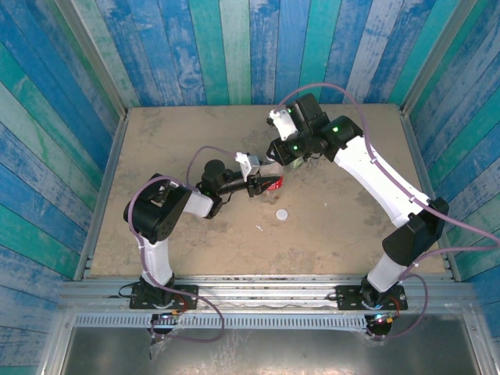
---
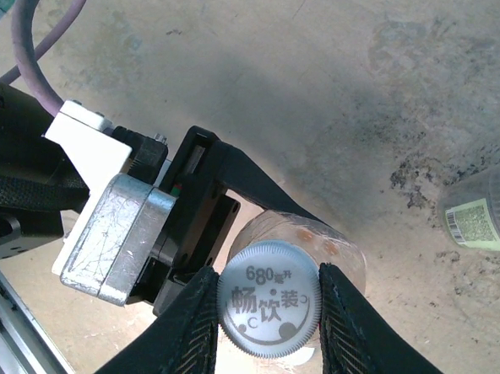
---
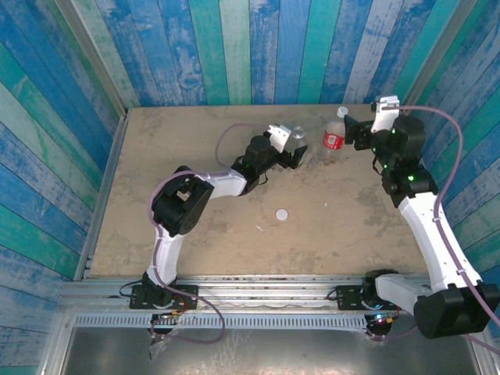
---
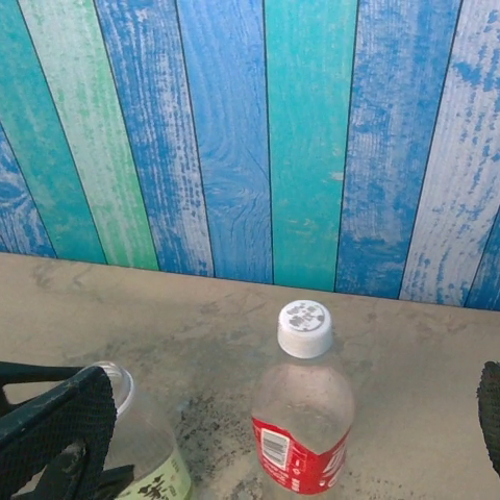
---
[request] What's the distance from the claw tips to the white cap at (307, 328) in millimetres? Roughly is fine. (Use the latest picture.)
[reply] roughly 133 mm
